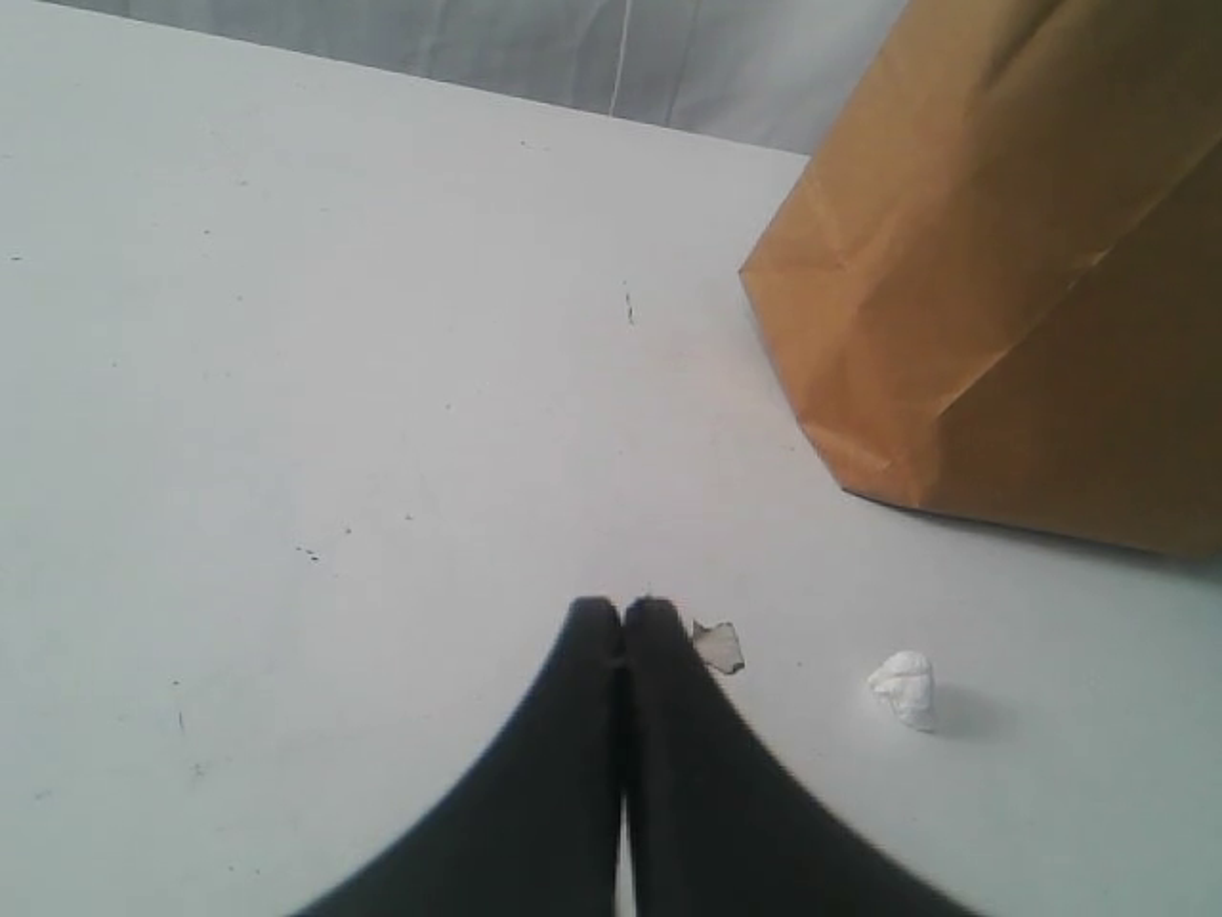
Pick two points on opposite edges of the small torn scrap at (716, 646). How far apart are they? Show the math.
True size ≈ 1.7 cm
Endpoints: (711, 626), (724, 672)
Size in the image = √((724 − 711)² + (672 − 626)²) = 48 px
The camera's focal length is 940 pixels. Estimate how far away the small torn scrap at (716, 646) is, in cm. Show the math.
Depth = focal length × true size / size in the image = 940 × 1.7 / 48 = 33.3 cm
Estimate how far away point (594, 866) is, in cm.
6.5
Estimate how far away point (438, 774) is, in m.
0.258
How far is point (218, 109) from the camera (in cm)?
56.0
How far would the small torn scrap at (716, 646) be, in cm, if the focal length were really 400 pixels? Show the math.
Depth = focal length × true size / size in the image = 400 × 1.7 / 48 = 14.2 cm
